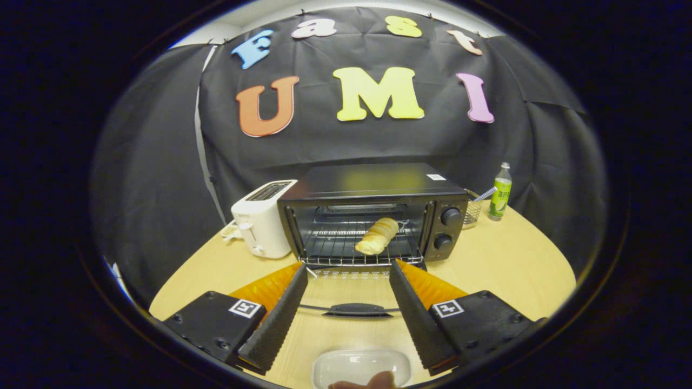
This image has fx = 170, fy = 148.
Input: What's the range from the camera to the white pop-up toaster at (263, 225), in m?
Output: roughly 0.314 m
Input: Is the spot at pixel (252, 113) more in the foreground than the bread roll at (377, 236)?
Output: no
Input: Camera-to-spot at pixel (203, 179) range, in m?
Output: roughly 0.640 m
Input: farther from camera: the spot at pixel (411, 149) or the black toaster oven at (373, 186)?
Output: the spot at pixel (411, 149)
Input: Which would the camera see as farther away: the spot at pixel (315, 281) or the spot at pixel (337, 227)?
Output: the spot at pixel (337, 227)
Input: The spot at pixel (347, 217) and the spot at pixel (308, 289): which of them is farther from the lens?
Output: the spot at pixel (347, 217)
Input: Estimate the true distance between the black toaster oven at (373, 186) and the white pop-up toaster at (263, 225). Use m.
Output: roughly 0.230 m
